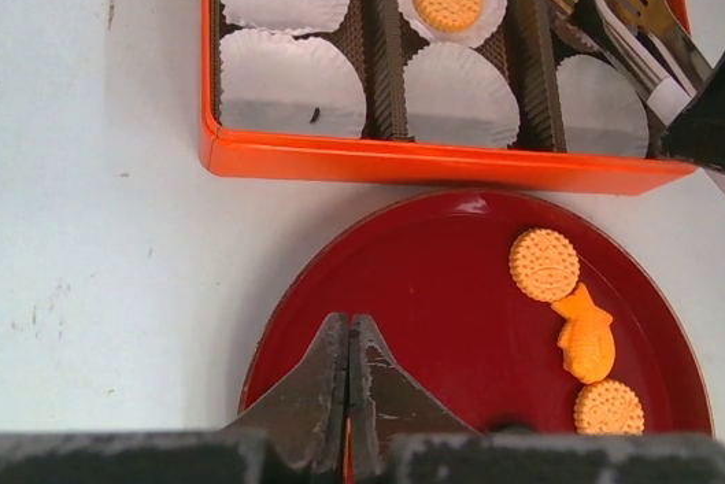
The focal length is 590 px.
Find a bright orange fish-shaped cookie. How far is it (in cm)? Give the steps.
Position in the image: (585, 343)
Opposite edges: (577, 287), (594, 383)
Size in pixels = √((594 - 577)² + (383 - 287)²) = 97 px
Actual size ≈ 6.2 cm
Depth = focal length × actual size / size in pixels = 590 × 6.2 / 97 = 37.7 cm
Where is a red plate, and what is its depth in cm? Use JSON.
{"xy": [411, 269], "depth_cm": 36.1}
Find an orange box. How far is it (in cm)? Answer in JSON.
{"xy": [239, 152], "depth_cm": 31.1}
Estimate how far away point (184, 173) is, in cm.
33.9
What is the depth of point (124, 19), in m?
0.346
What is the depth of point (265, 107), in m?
0.354
